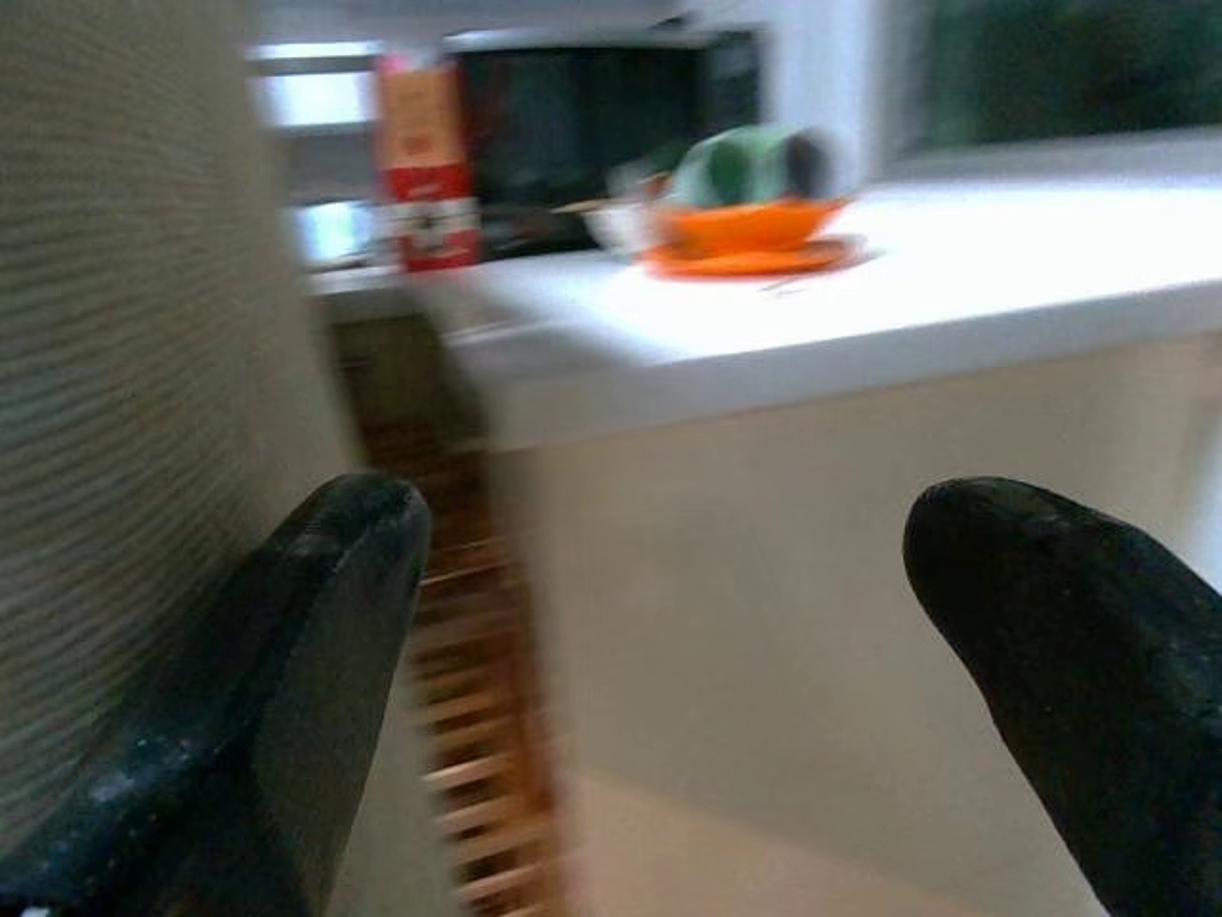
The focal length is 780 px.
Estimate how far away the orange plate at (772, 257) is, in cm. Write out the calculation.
Real span ≈ 19.6 cm
Endpoints: (648, 265), (852, 253)
Apparent span = √((852 - 648)² + (265 - 253)²) = 204 px
Depth = focal length × real span / apparent span = 780 × 19.6 / 204 = 74.9 cm
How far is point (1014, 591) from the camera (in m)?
0.081
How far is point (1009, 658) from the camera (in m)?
0.084
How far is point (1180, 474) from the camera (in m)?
0.559
